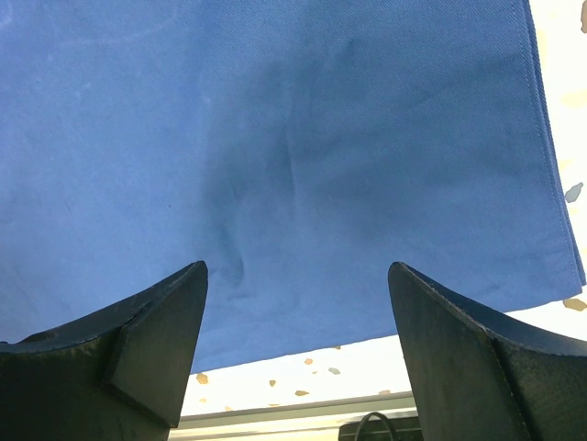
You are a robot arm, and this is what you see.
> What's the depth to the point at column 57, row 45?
Depth: 18.1 cm.
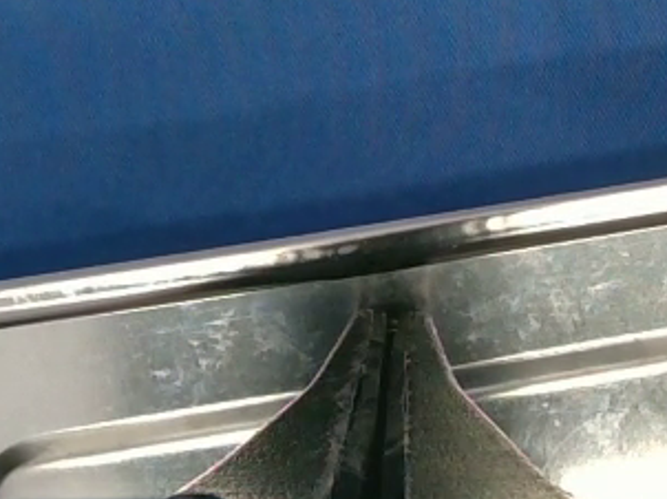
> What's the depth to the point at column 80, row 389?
Depth: 16.1 cm.
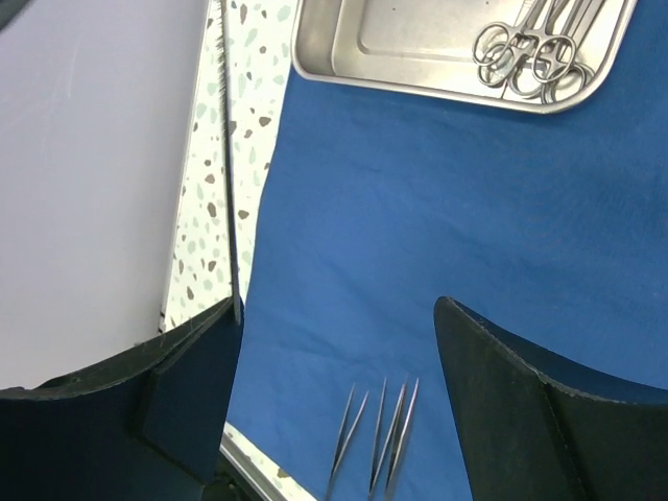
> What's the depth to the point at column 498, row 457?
Depth: 8.9 cm.
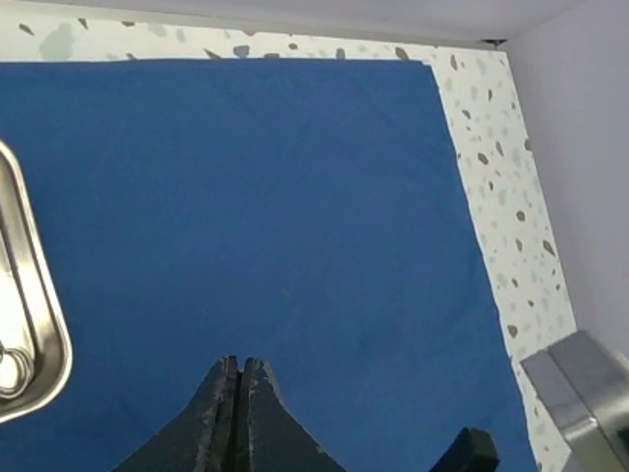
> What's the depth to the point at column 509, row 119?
Depth: 78.1 cm.
